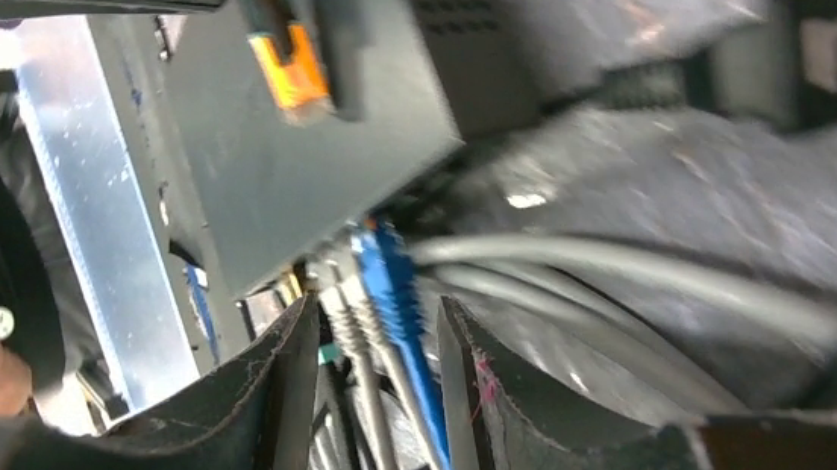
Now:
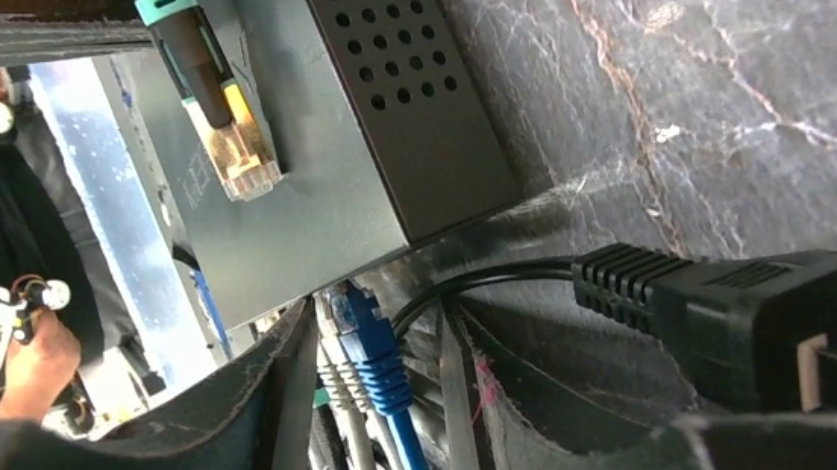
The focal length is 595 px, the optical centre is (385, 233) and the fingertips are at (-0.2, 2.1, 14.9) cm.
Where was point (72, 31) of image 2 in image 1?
out of view
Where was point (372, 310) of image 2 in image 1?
[396, 248]
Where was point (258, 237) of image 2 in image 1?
[290, 182]
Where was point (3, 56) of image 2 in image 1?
[84, 4]
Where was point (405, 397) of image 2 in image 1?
[419, 328]
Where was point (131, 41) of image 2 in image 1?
[195, 3]
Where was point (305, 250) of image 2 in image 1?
[343, 178]
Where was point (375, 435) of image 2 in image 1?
[386, 372]
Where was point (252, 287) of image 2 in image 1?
[274, 236]
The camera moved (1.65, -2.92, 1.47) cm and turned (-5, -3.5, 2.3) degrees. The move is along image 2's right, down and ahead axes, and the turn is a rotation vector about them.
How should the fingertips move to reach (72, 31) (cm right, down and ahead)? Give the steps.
In image 1: out of view, so can't triangulate
Depth: about 13.5 cm
Right of the camera: about -7.2 cm
Down from the camera: about -4.7 cm
Offset = (right, down, depth) - fingertips = (-7.2, -4.7, 13.5) - (-0.2, 2.1, 14.9) = (-7.0, -6.8, -1.4) cm
Would closing now pinch that exact spot? no
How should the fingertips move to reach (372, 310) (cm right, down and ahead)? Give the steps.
In image 1: (396, 248)
Lens distortion: small
With the camera's turn undone = (396, 248) rotated by (5, 3.5, -2.3) degrees = (432, 195)
Disparity in y = 195 - 310 = -115 px
Pixels from centre = 195 - 233 = -38 px
Depth = (focal length * move down - pixels from centre * move ahead) / disparity = (595 * (-2.92) - (-38) * 1.47) / (-115) = (-1737.4 - (-55.86)) / (-115) = -1681.54 / (-115) = 14.6 cm
Right of the camera = (x - centre x) * depth / focal length = (372 - 385) * 14.6 / 595 = -0.3 cm
Down from the camera = (y - centre y) * depth / focal length = (310 - 233) * 14.6 / 595 = 1.9 cm
Offset = (right, down, depth) - fingertips = (-0.3, 1.9, 14.6) - (-0.2, 2.1, 14.9) = (-0.1, -0.2, -0.3) cm
Would closing now pinch that exact spot? yes
